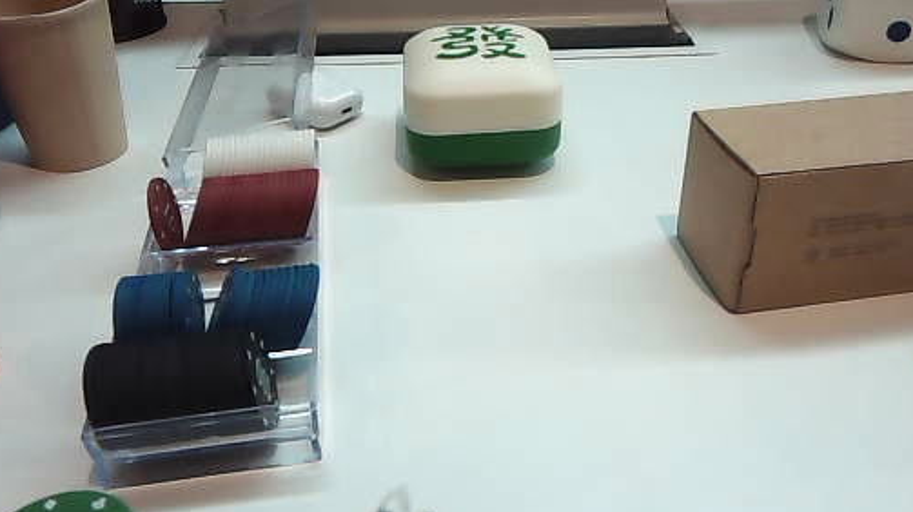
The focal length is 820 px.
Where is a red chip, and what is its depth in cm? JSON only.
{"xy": [166, 220], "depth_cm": 37.6}
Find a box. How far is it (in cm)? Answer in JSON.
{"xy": [832, 198], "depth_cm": 33.2}
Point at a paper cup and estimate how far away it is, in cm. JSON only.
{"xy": [40, 26], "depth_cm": 41.7}
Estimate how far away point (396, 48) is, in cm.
63.7
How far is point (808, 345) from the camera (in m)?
0.336
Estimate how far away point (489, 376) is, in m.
0.324
